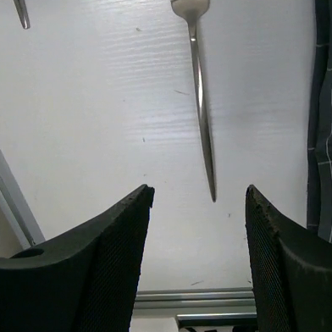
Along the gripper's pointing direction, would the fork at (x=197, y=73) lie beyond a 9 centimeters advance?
yes
